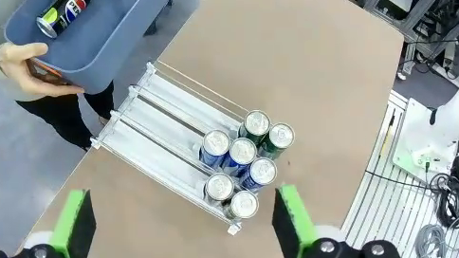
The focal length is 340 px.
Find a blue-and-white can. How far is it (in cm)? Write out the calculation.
Location: (215, 144)
Endpoints: (203, 143), (225, 153)
Apparent size = sqrt((225 - 203)^2 + (153 - 143)^2) = 24 px
Physical size: about 4.7 cm
Distance = focal length * physical size / apparent size = 340 * 4.7 / 24 = 66.6 cm
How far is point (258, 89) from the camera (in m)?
0.837
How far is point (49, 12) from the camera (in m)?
0.575
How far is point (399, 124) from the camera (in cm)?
94.6
